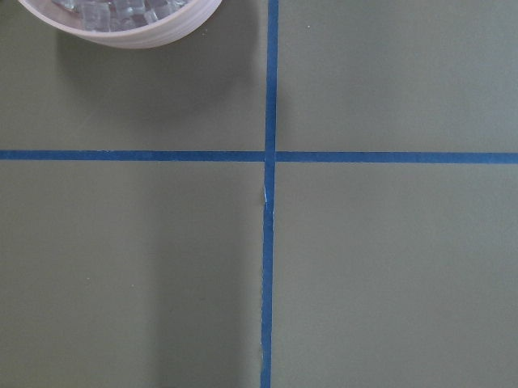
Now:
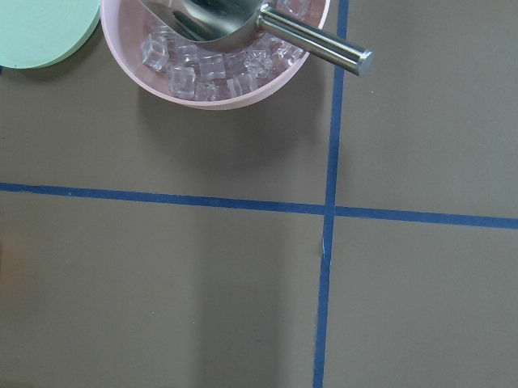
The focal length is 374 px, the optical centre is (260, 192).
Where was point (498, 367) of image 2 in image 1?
[449, 306]
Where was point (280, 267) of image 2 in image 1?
[221, 220]
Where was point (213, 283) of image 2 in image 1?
[151, 242]
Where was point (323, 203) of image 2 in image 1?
[263, 149]
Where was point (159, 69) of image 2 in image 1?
[71, 8]
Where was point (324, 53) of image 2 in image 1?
out of view
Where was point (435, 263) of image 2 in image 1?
[382, 205]
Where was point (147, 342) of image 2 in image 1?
[85, 309]
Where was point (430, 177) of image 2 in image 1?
[373, 114]
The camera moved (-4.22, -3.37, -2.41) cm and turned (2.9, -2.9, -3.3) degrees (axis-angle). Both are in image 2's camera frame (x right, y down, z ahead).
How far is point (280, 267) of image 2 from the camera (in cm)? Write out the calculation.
Match in image 1: (221, 220)
Lens distortion: small
With the camera's turn undone = (221, 220) rotated by (-2.9, 2.9, 3.3) degrees = (238, 237)
Disparity in x = 238 - 280 = -42 px
Pixels from centre = 238 - 260 = -22 px
Depth = (focal length · move right - pixels from centre · move ahead) / disparity = (374 · (-4.22) - (-22) · (-2.41)) / (-42) = (-1578.28 - 53.02) / (-42) = -1631.3 / (-42) = 38.8 cm
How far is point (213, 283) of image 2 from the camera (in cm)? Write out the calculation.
Match in image 1: (151, 242)
Lens distortion: small
With the camera's turn undone = (151, 242) rotated by (-2.9, 2.9, 3.3) degrees = (167, 255)
Disparity in x = 167 - 213 = -46 px
Pixels from centre = 167 - 260 = -93 px
Depth = (focal length · move right - pixels from centre · move ahead) / disparity = (374 · (-4.22) - (-93) · (-2.41)) / (-46) = (-1578.28 - 224.13) / (-46) = -1802.41 / (-46) = 39.2 cm
